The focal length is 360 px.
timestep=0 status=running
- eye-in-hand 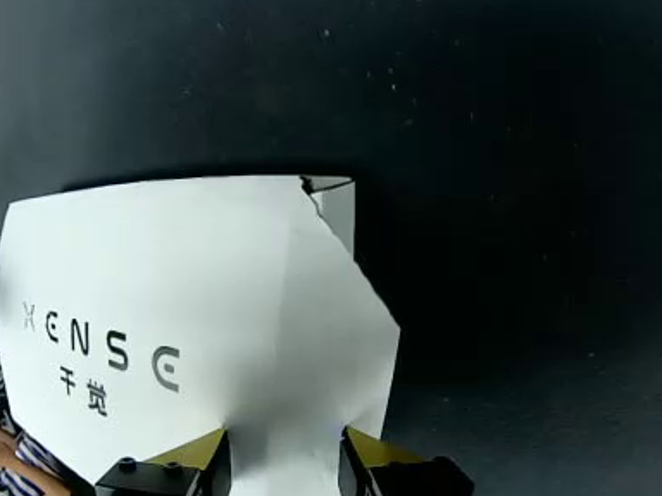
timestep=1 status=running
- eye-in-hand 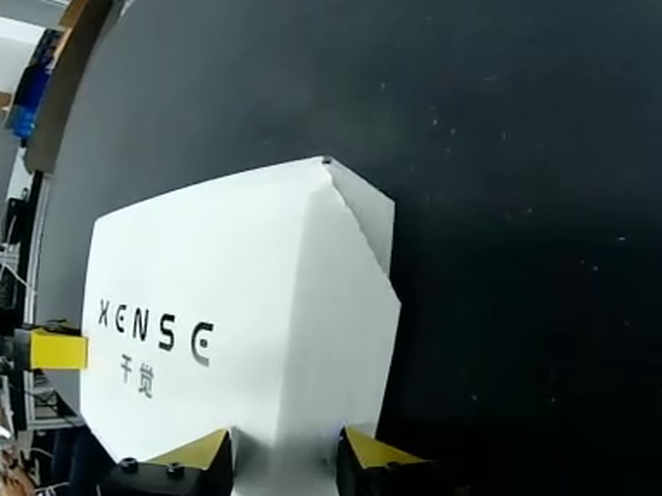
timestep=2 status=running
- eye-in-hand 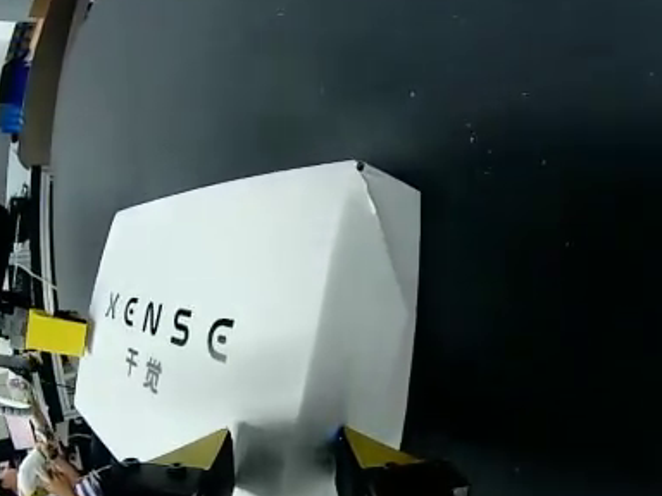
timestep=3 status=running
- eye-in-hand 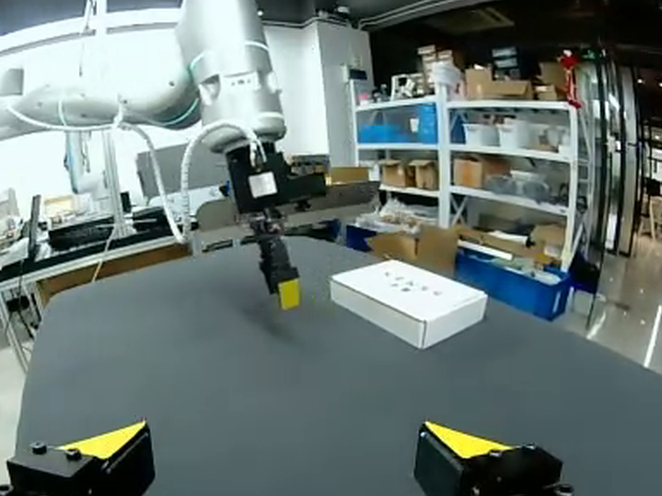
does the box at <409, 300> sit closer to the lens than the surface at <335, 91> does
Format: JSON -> {"answer": true}
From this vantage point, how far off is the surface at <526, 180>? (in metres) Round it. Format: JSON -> {"answer_m": 2.44}
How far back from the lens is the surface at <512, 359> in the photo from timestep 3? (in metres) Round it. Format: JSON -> {"answer_m": 0.39}
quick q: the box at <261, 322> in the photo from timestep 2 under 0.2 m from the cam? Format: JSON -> {"answer": true}
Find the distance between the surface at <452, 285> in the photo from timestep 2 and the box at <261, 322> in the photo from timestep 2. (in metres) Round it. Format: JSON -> {"answer_m": 0.07}
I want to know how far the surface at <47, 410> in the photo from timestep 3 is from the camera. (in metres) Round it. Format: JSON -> {"answer_m": 0.28}
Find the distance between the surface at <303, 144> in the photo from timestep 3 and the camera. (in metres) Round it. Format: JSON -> {"answer_m": 4.05}
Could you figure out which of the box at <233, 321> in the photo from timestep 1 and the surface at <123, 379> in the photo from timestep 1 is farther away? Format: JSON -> {"answer": "surface at <123, 379> in the photo from timestep 1"}
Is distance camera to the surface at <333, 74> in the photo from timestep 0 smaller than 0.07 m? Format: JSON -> {"answer": false}
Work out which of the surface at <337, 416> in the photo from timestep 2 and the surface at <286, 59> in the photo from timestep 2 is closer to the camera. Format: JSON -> {"answer": "surface at <337, 416> in the photo from timestep 2"}
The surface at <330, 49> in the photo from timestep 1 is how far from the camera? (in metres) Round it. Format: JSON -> {"answer_m": 0.17}
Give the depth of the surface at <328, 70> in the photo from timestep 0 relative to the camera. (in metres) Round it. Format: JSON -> {"answer_m": 0.12}
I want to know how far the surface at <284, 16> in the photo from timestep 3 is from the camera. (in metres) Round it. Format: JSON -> {"answer_m": 3.54}
